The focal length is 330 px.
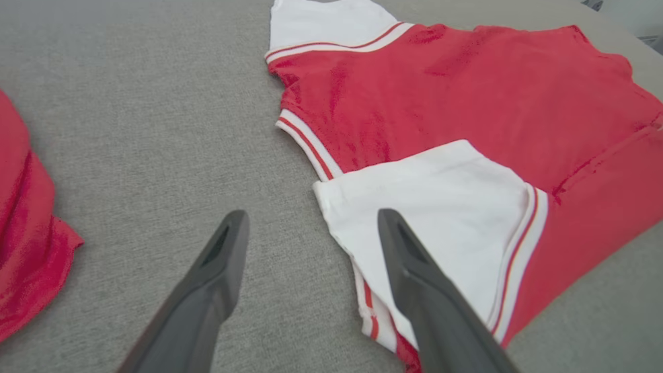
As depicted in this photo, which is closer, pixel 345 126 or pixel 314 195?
pixel 314 195

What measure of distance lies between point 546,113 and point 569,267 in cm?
15.0

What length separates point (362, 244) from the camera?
7.21 inches

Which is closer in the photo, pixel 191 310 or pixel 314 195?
pixel 191 310

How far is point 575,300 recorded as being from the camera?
0.21 meters

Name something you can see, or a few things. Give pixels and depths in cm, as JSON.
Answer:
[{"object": "garment", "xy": [482, 93], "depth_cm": 29.7}]

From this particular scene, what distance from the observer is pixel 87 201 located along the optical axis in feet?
0.55

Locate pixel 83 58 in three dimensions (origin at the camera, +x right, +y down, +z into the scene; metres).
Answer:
(-0.184, -0.095, 0.234)

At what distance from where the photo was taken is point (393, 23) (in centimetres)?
33.5

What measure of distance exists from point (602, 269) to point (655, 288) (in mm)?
47

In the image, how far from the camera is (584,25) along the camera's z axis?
1.712 feet

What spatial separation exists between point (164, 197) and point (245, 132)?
67 millimetres

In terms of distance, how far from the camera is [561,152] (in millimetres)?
272

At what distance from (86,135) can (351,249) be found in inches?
6.80

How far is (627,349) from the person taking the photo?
0.20m

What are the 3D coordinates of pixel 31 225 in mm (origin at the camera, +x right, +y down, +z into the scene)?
(-138, 18, 142)

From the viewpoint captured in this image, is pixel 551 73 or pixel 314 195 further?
pixel 551 73

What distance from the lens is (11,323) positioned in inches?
4.81
